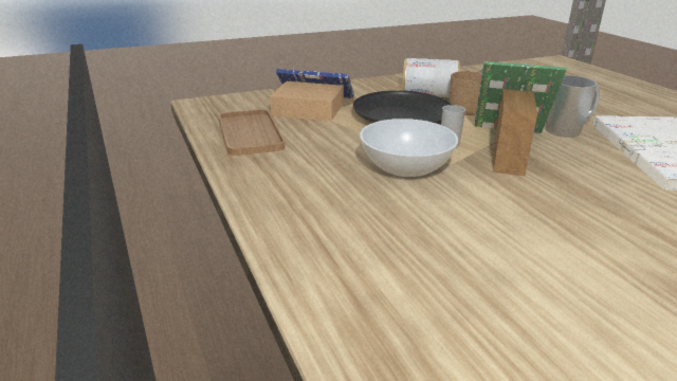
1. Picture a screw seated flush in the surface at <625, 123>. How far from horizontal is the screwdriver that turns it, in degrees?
90 degrees.
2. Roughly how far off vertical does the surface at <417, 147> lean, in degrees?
46 degrees.
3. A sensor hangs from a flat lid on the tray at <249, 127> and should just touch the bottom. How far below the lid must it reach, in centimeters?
0.9 cm.
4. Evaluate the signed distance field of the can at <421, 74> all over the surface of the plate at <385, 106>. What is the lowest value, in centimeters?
1.6 cm.
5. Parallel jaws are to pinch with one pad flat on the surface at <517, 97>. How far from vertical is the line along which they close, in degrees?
0 degrees.
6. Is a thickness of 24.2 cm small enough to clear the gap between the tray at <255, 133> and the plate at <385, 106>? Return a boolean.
False
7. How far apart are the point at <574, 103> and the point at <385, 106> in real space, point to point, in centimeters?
33.2 cm.
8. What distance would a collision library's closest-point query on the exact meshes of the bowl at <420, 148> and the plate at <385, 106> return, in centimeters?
5.3 cm.
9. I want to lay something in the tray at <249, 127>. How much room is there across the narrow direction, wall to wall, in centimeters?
8.5 cm.
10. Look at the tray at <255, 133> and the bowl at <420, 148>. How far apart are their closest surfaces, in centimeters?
13.3 cm.
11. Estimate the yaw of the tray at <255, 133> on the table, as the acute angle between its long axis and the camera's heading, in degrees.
17 degrees.
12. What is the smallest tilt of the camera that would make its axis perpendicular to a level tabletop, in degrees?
62 degrees.
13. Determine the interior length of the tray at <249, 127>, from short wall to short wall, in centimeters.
16.2 cm.
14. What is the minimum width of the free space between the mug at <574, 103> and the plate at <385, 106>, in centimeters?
15.6 cm.
